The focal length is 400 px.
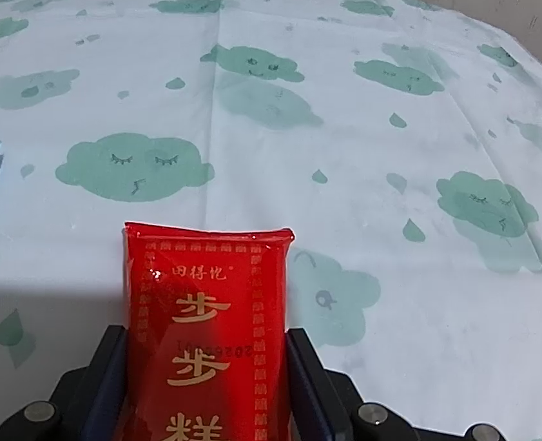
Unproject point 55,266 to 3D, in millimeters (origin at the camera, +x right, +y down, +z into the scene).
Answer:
(-80, 17, 132)

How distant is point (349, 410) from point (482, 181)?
0.175 meters

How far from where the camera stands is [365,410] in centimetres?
7.8

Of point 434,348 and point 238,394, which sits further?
point 434,348

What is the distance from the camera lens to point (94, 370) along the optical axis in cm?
8.4

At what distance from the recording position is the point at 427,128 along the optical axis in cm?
22.8

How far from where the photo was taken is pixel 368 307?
14.3 centimetres

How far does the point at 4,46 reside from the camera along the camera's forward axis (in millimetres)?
239

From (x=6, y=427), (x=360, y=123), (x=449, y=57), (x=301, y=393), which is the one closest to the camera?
(x=6, y=427)

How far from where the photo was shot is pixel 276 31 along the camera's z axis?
0.935 ft

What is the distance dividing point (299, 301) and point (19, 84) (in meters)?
0.216

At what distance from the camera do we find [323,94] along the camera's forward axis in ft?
0.760

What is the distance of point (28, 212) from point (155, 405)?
0.104 meters

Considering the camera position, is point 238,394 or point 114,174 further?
point 114,174

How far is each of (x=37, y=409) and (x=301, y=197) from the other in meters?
0.134

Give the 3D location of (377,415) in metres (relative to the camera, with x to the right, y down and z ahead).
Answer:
(0.025, 0.042, 0.077)

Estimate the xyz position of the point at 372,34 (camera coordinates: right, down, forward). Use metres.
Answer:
(0.094, -0.160, 0.312)

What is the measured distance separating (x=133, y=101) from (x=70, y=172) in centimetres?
6.1

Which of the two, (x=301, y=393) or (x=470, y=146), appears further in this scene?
(x=470, y=146)

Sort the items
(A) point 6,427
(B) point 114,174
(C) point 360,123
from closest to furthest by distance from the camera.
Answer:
(A) point 6,427
(B) point 114,174
(C) point 360,123

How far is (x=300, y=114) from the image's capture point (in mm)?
214

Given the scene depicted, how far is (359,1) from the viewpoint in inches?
14.75

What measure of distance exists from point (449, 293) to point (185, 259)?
108 mm
